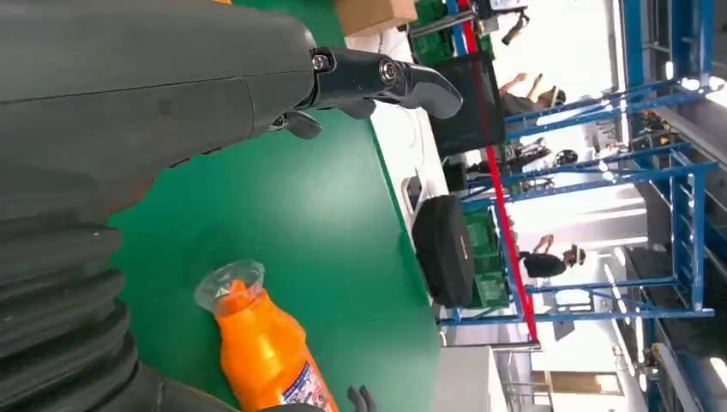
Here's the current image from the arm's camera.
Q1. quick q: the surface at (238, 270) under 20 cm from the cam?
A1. nope

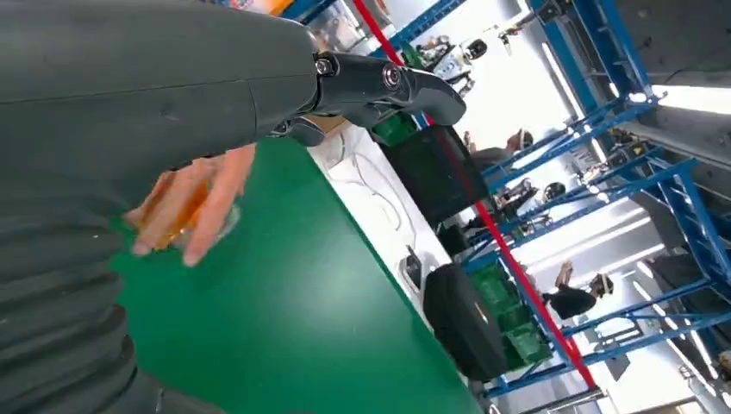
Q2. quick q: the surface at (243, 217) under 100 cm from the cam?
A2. yep

